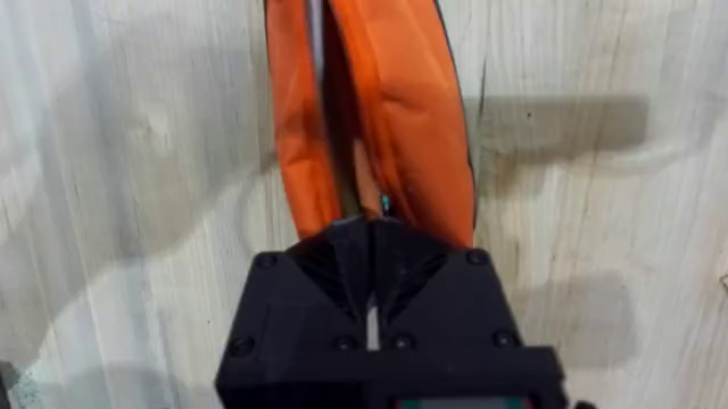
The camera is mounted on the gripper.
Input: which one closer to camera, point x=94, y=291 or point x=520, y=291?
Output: point x=520, y=291
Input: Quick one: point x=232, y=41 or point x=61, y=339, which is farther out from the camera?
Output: point x=61, y=339
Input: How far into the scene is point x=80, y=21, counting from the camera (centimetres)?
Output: 25.9 cm
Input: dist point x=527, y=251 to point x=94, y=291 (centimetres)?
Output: 31.0 cm
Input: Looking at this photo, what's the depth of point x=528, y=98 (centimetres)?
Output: 23.3 cm
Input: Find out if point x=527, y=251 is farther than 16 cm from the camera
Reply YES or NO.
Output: YES
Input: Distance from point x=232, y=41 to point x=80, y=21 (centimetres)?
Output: 10.1 cm
